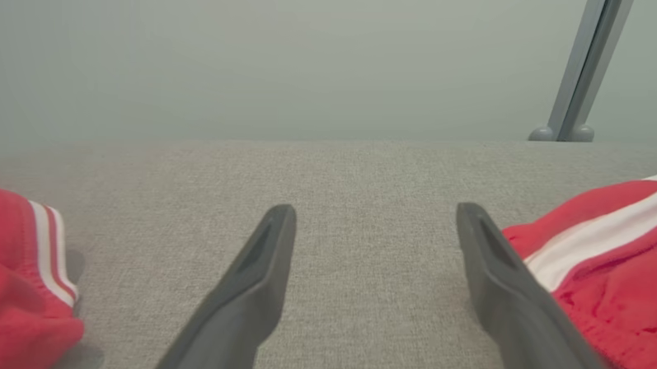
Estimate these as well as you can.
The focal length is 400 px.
Check which of point (311, 196) and point (294, 23) is farther from the camera.
point (294, 23)
What depth does the camera see point (387, 250) at?
around 230 millimeters
what depth is point (125, 134) at
around 664 millimeters
